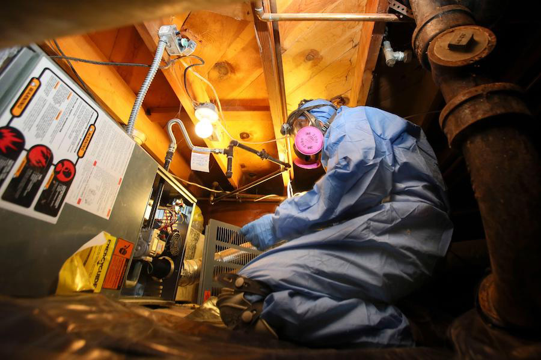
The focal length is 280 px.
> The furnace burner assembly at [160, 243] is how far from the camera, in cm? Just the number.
99.5
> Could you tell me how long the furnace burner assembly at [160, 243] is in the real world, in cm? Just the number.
45.3
